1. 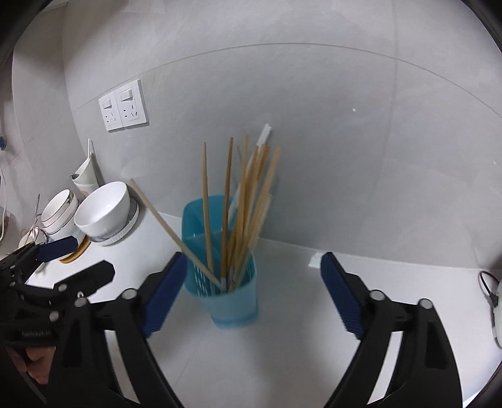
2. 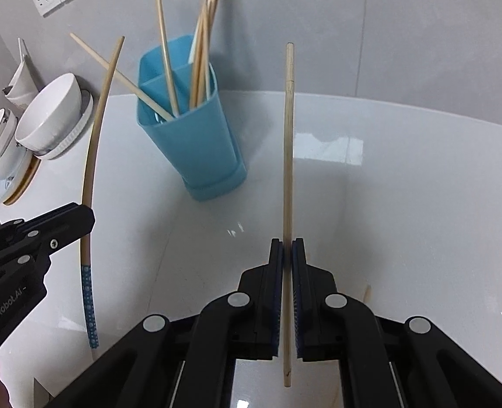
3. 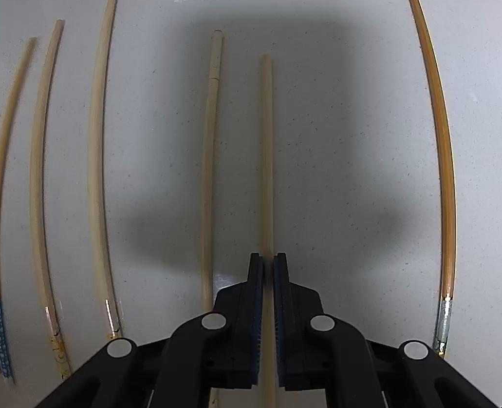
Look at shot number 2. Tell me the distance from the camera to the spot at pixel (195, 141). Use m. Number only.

0.232

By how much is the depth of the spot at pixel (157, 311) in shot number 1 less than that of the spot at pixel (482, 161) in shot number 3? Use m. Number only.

0.046

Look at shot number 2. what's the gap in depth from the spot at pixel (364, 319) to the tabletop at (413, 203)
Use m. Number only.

0.194

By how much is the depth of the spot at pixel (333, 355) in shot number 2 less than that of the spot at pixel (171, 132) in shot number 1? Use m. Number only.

0.218

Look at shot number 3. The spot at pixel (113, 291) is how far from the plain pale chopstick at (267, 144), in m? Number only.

0.096

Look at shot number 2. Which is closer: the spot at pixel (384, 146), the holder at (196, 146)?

holder at (196, 146)

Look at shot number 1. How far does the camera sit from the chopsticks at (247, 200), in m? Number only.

0.225

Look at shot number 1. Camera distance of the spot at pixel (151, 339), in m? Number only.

0.220

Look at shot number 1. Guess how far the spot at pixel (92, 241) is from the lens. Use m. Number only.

0.340

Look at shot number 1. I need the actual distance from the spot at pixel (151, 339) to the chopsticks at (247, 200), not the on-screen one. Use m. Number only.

0.272

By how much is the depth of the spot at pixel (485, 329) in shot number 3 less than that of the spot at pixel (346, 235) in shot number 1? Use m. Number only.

0.181

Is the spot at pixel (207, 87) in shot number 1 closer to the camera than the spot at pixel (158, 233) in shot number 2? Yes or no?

yes

